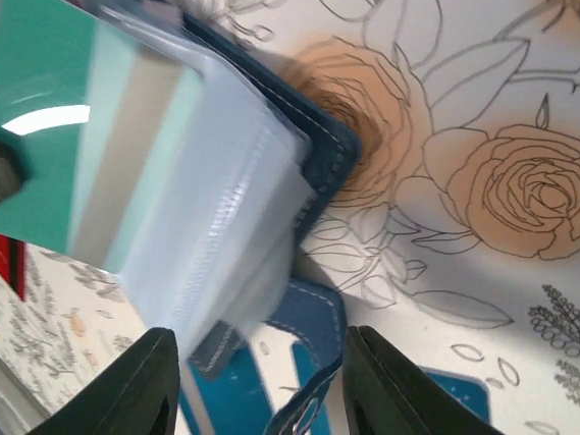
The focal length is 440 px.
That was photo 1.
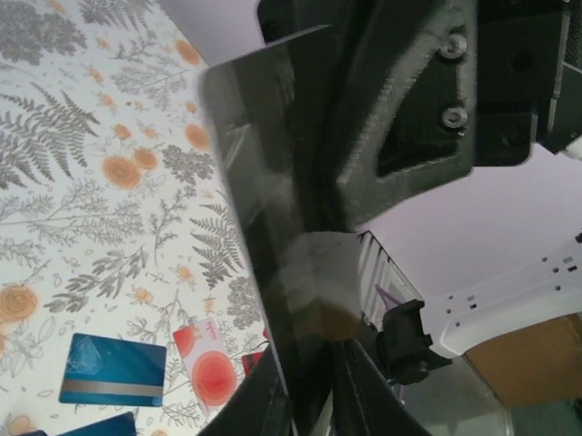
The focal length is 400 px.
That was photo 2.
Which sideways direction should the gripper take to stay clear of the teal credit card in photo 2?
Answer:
Right.
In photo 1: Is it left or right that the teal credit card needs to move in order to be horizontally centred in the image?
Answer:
Right.
